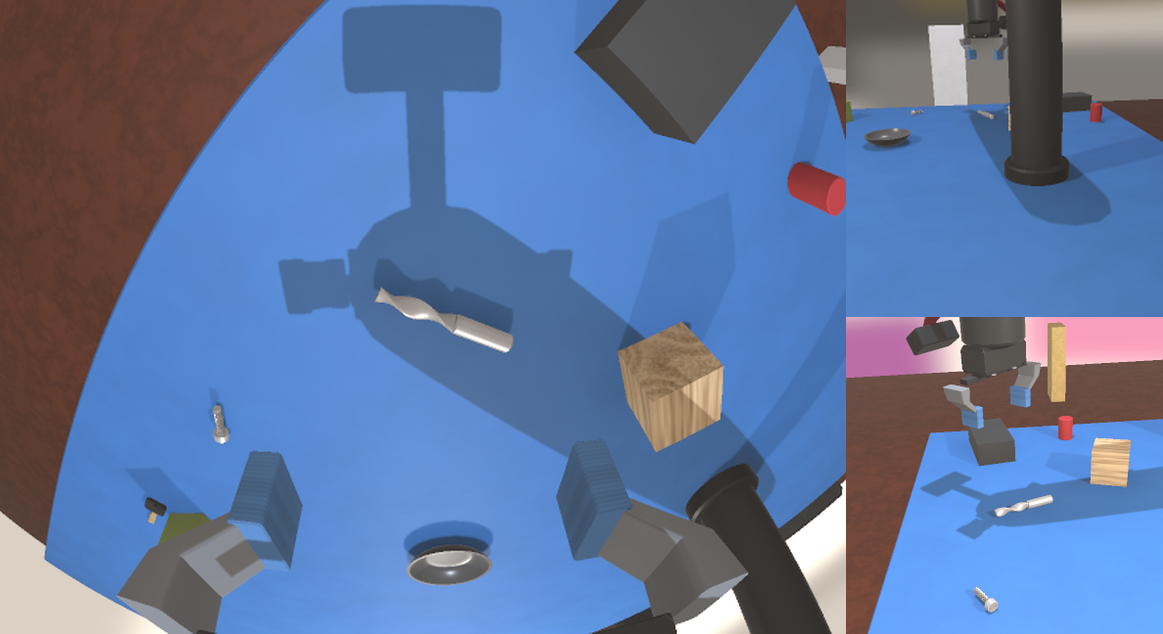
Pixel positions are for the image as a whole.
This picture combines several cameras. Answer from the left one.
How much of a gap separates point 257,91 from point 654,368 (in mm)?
256

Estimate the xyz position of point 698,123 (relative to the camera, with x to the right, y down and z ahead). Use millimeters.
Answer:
(119, -84, 138)

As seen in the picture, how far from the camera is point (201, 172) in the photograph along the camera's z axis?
17.8 cm

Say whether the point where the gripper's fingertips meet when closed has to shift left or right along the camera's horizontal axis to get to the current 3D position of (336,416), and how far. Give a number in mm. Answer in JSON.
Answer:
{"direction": "left", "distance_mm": 57}

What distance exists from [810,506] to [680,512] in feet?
3.97

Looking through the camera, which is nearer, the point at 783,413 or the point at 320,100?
the point at 320,100

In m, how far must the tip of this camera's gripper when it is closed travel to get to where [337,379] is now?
0.15

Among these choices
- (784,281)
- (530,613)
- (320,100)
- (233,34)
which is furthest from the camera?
(233,34)

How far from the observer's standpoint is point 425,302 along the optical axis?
21.3 cm

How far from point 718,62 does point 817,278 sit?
0.22 m

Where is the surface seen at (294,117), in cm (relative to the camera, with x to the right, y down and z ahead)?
(-5.9, -9.1, 16.9)

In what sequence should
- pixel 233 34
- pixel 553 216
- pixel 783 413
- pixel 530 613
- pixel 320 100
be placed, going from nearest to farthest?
pixel 320 100, pixel 553 216, pixel 783 413, pixel 530 613, pixel 233 34

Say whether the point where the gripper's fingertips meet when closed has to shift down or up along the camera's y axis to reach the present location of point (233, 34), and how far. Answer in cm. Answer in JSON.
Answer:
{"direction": "up", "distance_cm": 72.9}

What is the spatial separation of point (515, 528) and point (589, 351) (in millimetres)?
201

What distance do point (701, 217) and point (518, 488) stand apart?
238mm

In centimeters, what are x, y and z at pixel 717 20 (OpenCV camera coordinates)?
(12.5, -12.7, 11.3)

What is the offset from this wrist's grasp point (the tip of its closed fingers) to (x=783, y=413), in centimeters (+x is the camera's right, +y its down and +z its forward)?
(35.2, 5.1, 18.9)

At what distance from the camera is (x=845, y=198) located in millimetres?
149

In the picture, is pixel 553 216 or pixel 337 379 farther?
pixel 337 379

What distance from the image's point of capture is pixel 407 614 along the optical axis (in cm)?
45.3

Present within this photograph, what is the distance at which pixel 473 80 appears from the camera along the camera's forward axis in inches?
6.44

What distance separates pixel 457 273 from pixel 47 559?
928mm

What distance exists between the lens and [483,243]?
0.669ft

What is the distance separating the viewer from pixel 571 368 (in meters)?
0.25

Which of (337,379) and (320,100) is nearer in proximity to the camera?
(320,100)

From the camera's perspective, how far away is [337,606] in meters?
0.44

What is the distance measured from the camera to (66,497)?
333 mm
